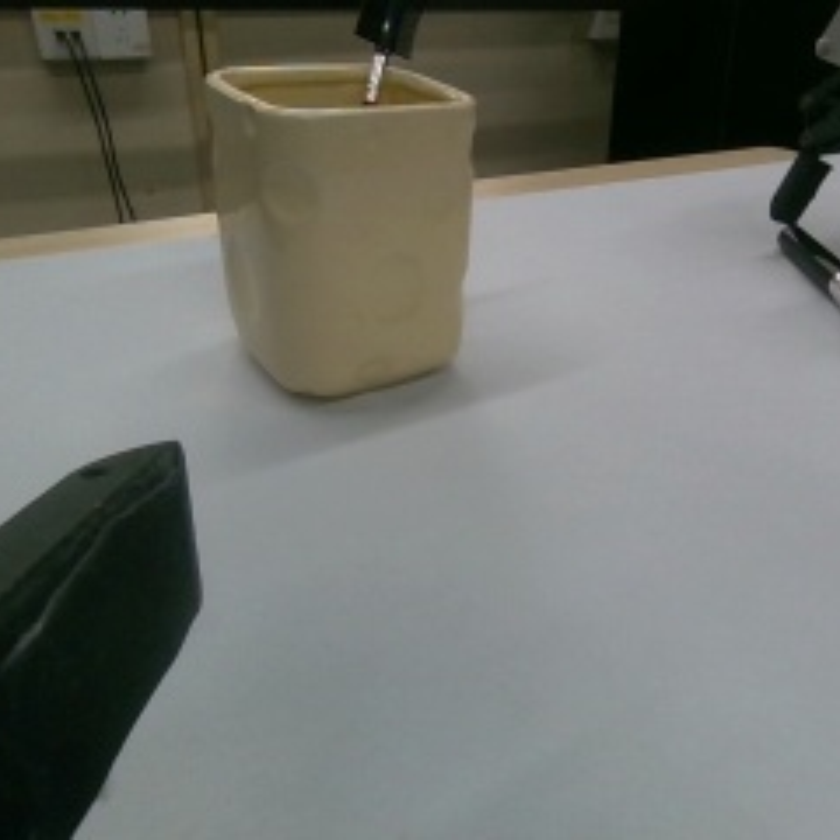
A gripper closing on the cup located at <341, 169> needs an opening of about 0.095 m.
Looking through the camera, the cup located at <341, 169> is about 0.245 m away.
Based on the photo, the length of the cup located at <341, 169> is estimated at 0.134 m.
